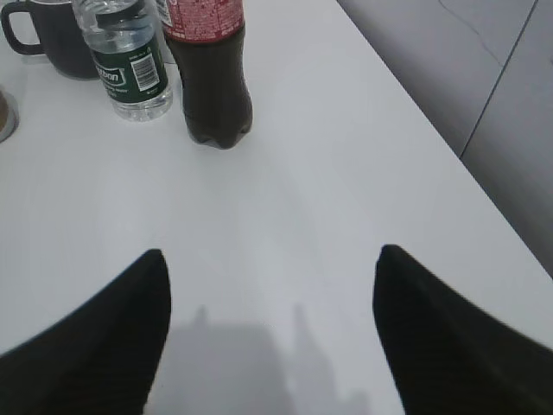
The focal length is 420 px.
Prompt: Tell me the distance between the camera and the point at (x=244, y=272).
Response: about 11.7 in

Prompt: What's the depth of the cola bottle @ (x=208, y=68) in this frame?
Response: about 12.0 in

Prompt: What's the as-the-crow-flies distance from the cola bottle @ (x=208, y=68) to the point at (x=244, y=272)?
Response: about 5.8 in

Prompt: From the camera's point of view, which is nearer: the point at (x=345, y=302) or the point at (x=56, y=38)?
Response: the point at (x=345, y=302)

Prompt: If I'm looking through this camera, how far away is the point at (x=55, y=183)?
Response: about 13.6 in

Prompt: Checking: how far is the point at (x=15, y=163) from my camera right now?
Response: about 14.1 in

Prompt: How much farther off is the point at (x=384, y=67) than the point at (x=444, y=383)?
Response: about 14.1 in

